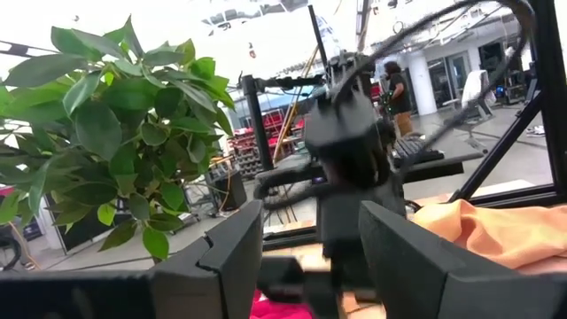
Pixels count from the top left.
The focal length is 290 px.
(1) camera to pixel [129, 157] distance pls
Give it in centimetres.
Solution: 21.9 centimetres.
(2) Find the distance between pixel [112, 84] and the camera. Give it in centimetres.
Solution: It's about 21.0 centimetres away.
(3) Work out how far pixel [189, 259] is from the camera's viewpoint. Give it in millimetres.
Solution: Roughly 62 millimetres from the viewpoint.
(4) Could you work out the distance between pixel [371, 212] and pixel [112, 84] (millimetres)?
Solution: Roughly 209 millimetres.
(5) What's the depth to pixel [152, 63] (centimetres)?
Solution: Approximately 22.0 centimetres.
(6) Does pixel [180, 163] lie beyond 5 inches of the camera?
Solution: Yes.
